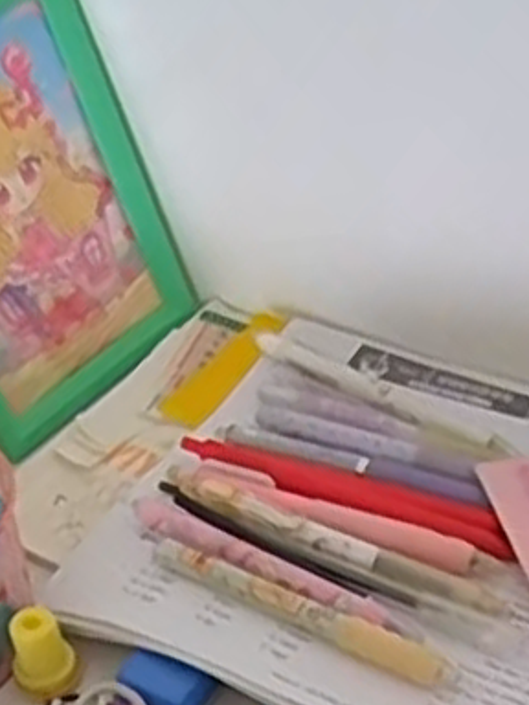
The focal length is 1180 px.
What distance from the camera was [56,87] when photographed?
21.79 inches

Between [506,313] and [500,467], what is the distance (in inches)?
3.53

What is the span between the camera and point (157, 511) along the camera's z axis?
46.1 centimetres

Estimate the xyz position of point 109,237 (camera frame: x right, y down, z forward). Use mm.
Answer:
(-75, -54, 581)

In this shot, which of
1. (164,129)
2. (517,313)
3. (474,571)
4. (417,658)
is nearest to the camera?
(417,658)

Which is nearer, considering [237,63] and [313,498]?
[313,498]

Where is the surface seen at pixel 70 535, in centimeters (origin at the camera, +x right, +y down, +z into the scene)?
(-8.1, 7.6, 48.7)

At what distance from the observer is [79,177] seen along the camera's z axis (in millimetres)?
568

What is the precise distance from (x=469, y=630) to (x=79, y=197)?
0.28 m

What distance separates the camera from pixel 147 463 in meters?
0.52

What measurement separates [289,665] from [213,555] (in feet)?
0.19

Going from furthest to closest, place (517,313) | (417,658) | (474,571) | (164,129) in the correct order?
1. (164,129)
2. (517,313)
3. (474,571)
4. (417,658)

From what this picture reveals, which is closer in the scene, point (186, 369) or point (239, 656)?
point (239, 656)

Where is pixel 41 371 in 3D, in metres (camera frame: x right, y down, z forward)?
(-0.104, 0.009, 0.553)

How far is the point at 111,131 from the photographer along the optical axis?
1.884 feet

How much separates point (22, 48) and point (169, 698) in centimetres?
29.7

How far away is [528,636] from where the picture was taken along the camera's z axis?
16.11 inches

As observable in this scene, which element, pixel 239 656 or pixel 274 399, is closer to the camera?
pixel 239 656

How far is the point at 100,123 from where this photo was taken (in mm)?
571

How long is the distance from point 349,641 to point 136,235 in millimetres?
261

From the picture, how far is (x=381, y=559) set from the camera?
17.27 inches

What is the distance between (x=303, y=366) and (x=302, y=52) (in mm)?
138

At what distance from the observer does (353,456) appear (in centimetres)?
49.0
